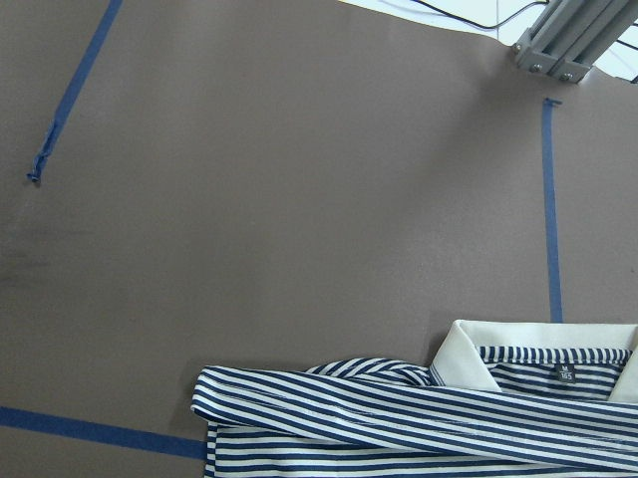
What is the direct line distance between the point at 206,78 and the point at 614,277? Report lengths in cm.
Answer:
37 cm
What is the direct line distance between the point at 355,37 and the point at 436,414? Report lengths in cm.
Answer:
33 cm
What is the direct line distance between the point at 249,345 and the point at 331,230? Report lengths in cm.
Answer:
10 cm
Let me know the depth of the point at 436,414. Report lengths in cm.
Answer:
30 cm
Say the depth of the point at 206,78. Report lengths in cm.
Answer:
38 cm
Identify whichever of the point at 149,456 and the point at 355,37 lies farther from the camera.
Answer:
the point at 355,37
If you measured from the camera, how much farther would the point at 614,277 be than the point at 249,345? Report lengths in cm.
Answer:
7 cm
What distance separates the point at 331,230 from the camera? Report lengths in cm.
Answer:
35 cm
